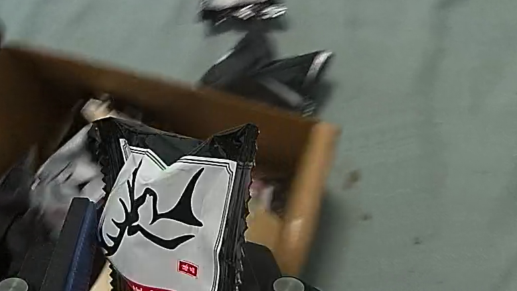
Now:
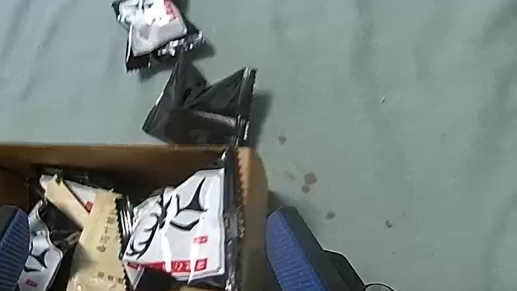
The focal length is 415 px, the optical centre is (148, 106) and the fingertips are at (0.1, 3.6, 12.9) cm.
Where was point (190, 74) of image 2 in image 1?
[262, 42]
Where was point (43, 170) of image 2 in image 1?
[93, 95]
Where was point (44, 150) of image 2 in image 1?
[102, 75]
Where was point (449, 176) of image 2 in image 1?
[476, 212]
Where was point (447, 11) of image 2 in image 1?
[507, 61]
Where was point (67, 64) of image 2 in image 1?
[131, 0]
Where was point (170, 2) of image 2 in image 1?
out of view
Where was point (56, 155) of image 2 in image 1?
[112, 84]
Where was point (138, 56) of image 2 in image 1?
[213, 10]
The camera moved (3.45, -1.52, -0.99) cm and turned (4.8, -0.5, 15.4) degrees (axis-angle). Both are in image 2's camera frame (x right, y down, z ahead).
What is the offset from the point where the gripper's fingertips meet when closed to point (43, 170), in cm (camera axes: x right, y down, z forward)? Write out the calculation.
Same point in image 1: (93, 95)
Lens distortion: small
Corrected for the turn = (93, 95) rotated by (-4.8, 0.5, -15.4) degrees = (100, 144)
Disparity in x = 100 - 43 = 57 px
Pixels from centre = 100 - 148 = -48 px
Depth = (focal length * move right - pixels from centre * move ahead) / disparity = (415 * 3.45 - (-48) * (-0.99)) / 57 = (1431.75 - 47.52) / 57 = 1384.23 / 57 = 24.3 cm
Right of the camera: about -6.3 cm
Down from the camera: about 3.8 cm
Offset = (right, down, depth) - fingertips = (-6.3, 3.8, 24.3) - (0.1, 3.6, 12.9) = (-6.4, 0.2, 11.4) cm
Would the fingertips close on that exact spot? no
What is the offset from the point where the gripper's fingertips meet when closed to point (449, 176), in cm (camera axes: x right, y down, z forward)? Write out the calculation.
Same point in image 1: (476, 212)
Lens distortion: too large to triangulate
Estimated depth: about 17.4 cm
Right of the camera: about 15.9 cm
Down from the camera: about 3.7 cm
Offset = (right, down, depth) - fingertips = (15.9, 3.7, 17.4) - (0.1, 3.6, 12.9) = (15.8, 0.1, 4.5) cm
Would the fingertips close on that exact spot? no
